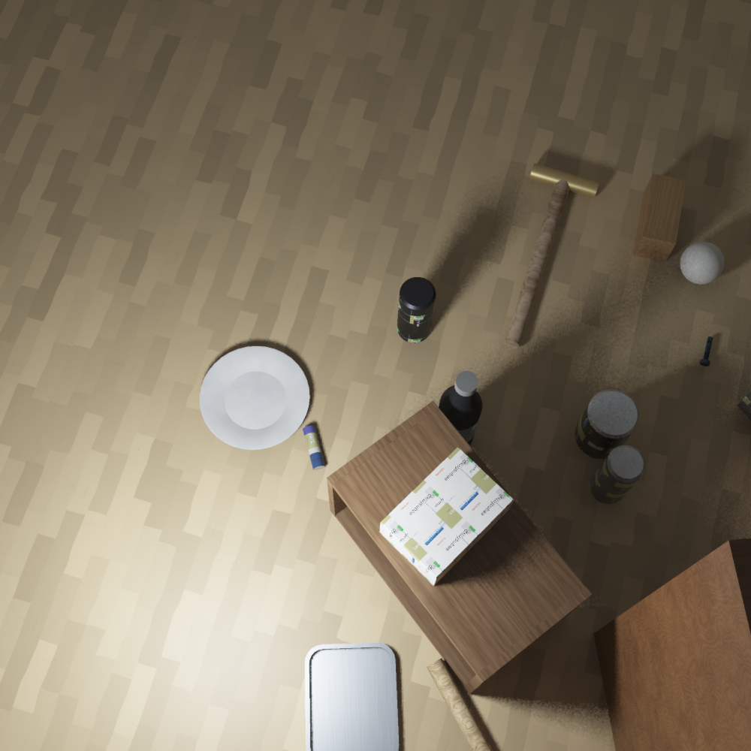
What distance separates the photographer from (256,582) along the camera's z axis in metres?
1.597

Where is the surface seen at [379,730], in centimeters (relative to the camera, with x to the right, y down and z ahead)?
(0.6, 48.6, 152.5)

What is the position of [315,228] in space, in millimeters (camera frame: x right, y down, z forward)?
(-98, -237, 1799)

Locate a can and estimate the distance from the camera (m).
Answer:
(617, 475), 1.521 m

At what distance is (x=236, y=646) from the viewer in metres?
1.565

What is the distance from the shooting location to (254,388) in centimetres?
169.6

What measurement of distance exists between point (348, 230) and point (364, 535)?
502 millimetres

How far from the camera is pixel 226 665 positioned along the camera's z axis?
155.6 cm

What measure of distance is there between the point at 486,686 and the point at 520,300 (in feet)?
1.913

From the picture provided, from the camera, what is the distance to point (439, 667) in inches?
60.37

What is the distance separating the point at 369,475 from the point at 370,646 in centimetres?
26.2

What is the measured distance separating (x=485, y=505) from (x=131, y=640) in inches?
21.76

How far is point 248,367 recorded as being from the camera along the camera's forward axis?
1.705 meters

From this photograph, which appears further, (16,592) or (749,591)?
(16,592)

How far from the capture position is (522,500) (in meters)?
1.644

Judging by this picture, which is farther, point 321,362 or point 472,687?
point 321,362

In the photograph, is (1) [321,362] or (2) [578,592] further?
(1) [321,362]

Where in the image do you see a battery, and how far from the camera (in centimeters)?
(313, 447), 165.0 centimeters

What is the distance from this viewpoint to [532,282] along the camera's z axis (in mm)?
1741
